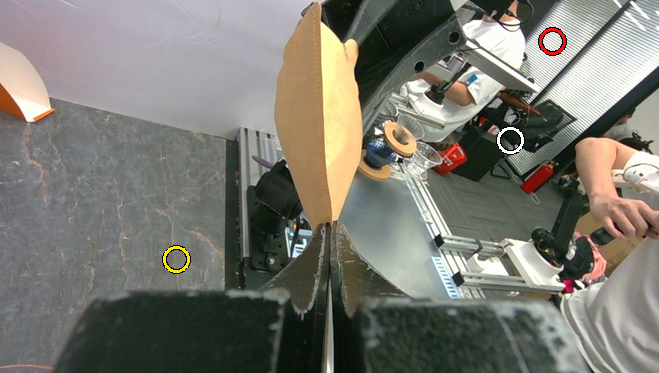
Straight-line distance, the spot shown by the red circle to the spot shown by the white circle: 136 cm.
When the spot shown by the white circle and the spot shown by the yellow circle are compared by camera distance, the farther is the spot shown by the white circle.
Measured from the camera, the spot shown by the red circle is 389 cm away.
